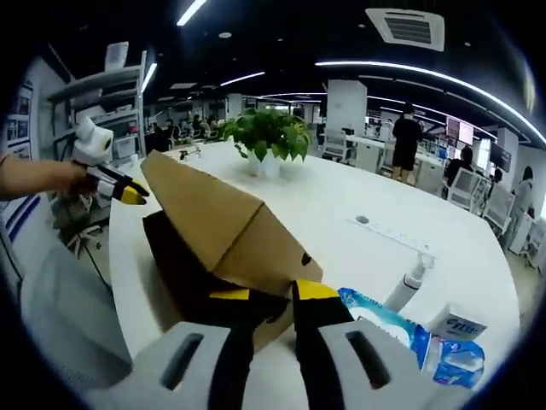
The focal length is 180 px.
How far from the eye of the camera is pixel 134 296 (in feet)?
0.69

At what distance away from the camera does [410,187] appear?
0.75 m

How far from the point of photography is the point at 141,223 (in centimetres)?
41.1

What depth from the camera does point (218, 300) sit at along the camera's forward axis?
79 mm

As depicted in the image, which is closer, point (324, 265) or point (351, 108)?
point (324, 265)

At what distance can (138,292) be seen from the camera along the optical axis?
22.2 cm

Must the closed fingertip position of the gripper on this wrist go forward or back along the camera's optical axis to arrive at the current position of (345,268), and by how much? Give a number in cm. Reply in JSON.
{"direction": "forward", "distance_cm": 18.3}

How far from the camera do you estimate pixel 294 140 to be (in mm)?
659

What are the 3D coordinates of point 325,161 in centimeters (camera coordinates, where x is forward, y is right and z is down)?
(109.1, 33.0, -26.0)

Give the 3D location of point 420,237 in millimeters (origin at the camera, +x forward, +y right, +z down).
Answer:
(382, 421, 101)

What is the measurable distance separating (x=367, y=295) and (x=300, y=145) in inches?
22.83

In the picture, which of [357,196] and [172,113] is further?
[172,113]

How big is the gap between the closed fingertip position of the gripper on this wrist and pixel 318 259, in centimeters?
23.1

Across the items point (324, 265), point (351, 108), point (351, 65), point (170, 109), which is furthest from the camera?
point (170, 109)

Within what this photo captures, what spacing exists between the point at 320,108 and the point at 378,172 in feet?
12.16

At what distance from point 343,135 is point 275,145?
9.304ft

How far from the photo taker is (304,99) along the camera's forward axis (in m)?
5.49

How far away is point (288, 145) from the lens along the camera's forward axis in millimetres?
674

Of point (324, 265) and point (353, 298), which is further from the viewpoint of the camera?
point (324, 265)

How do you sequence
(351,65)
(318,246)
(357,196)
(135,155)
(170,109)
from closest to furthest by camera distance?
(318,246) < (357,196) < (135,155) < (351,65) < (170,109)

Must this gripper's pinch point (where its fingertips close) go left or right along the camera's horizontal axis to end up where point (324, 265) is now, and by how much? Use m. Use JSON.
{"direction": "right", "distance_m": 0.087}

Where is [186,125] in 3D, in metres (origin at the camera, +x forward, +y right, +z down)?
(5.565, -3.169, -2.788)

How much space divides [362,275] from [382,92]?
6.53 metres

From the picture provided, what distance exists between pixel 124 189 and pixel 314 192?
57.1 cm

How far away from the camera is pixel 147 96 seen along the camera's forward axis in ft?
14.48

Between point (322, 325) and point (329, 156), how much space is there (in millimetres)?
3577

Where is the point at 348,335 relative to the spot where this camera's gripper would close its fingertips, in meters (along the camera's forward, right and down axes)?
(-0.078, 0.017, -0.005)
